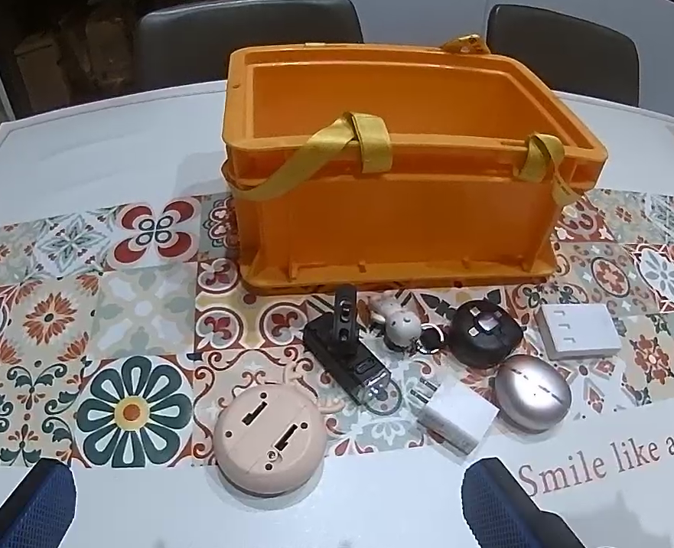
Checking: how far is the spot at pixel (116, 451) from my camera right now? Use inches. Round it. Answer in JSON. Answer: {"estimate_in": 11}
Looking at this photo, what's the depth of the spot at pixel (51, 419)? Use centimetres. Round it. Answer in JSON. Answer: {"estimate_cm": 30}
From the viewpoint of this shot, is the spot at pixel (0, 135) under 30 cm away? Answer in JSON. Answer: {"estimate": false}
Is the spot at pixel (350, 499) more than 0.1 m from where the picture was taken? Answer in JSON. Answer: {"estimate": true}
